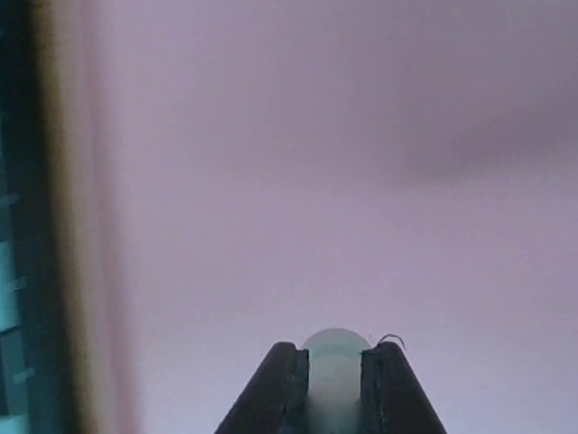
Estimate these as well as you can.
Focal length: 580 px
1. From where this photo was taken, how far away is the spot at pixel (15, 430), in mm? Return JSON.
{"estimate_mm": 227}
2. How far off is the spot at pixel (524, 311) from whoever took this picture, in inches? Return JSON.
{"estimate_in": 7.2}
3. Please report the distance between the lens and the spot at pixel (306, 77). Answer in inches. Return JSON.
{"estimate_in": 7.9}
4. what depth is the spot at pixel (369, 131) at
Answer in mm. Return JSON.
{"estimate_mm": 194}
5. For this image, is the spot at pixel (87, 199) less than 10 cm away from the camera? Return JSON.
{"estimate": false}
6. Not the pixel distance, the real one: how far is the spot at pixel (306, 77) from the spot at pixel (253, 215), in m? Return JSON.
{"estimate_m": 0.053}
